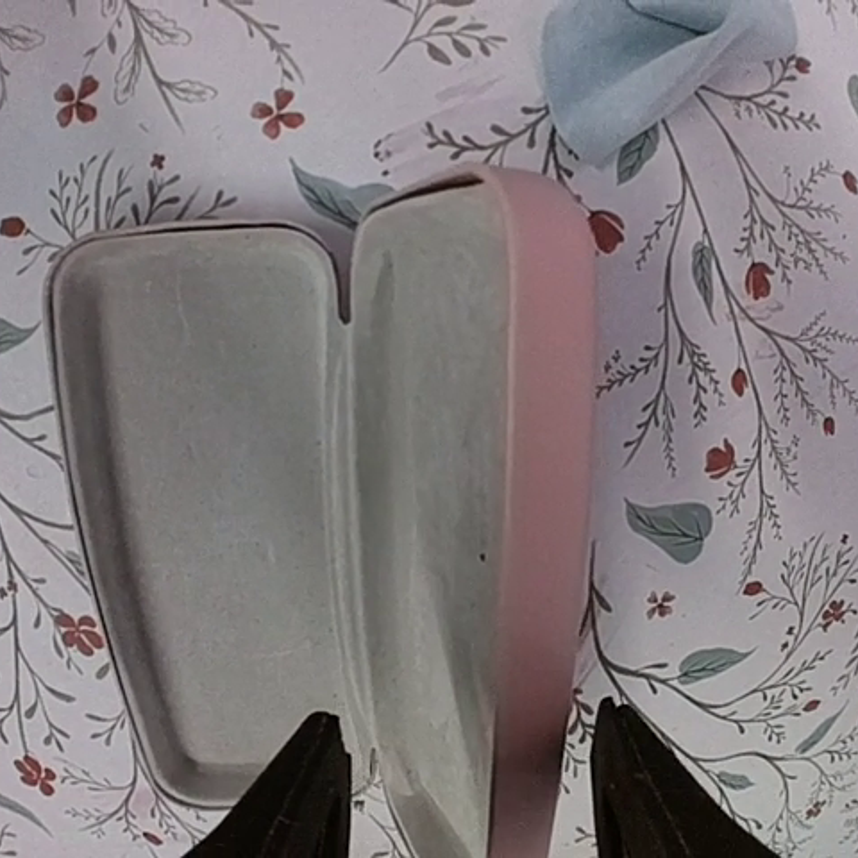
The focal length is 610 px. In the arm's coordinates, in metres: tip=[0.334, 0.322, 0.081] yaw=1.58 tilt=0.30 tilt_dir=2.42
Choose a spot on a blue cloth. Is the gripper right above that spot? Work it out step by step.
Blue cloth: at (624, 61)
Spot straight below the gripper: (413, 564)
Offset right in the picture ≈ 0.058 m
Offset up in the picture ≈ 0.132 m
Picture right, in the arm's axes = (cos(yaw), sin(yaw)) = (cos(1.58), sin(1.58)) = (-0.009, 1.000)
Picture up, in the arm's axes = (-sin(yaw), cos(yaw)) = (-1.000, -0.009)
Move = offset right * picture right + offset up * picture up = 0.058 * (-0.009, 1.000) + 0.132 * (-1.000, -0.009) = (-0.133, 0.057) m
Goal = tip + move = (0.334, 0.322) + (-0.133, 0.057) = (0.201, 0.379) m
Distance to move = sqrt((-0.133)^2 + 0.057^2) = 0.145 m
Lined up (within 0.02 m)? 0.145 >= 0.02, so no
